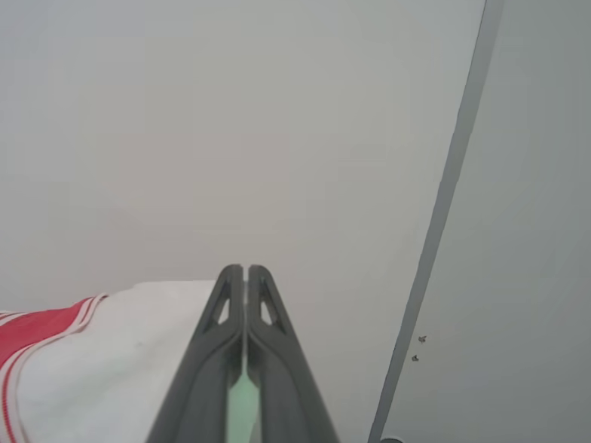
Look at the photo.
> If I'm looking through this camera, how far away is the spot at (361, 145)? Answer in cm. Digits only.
40.3
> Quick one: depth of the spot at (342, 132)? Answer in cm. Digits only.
39.5
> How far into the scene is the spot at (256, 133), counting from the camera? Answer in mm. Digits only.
389
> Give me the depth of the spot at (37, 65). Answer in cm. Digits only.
35.2
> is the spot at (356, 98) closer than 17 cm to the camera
no
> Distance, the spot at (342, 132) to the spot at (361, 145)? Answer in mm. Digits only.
25
